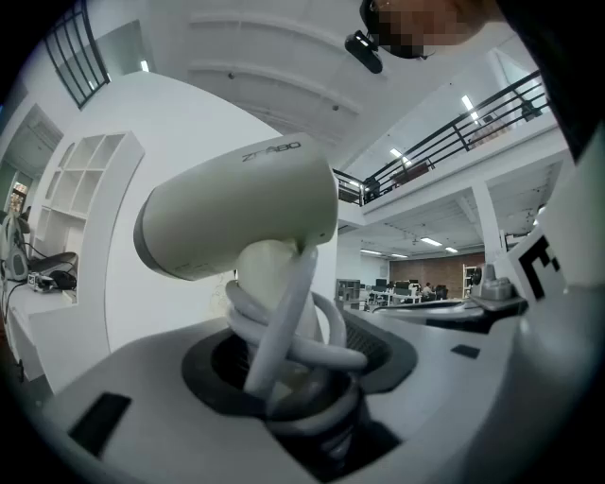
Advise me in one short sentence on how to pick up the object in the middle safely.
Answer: Untangle the cord wrapped around its handle first, then grip it firmly by the body without blocking or squeezing the nozzle.
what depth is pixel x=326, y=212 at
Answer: 3.2 in
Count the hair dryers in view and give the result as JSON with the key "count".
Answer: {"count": 1}
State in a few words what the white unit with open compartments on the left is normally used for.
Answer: Storing or displaying things
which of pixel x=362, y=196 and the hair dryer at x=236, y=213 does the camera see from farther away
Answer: pixel x=362, y=196
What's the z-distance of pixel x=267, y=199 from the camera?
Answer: 2.9 in
